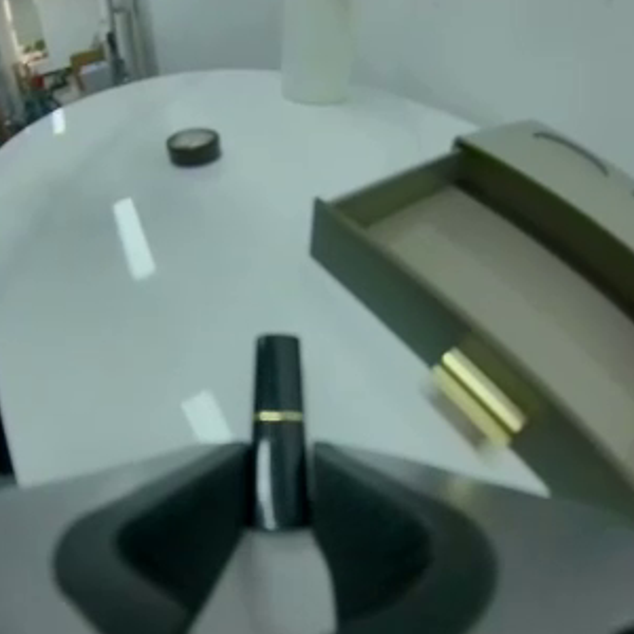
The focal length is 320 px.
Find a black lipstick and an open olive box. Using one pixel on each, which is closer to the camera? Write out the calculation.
Black lipstick: pixel (275, 394), depth ≈ 12.5 cm
Open olive box: pixel (546, 286), depth ≈ 16.9 cm
Comparison: 12.5 < 16.9
Answer: black lipstick
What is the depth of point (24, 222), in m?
0.224
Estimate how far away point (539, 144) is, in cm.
22.2
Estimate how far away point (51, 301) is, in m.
0.168
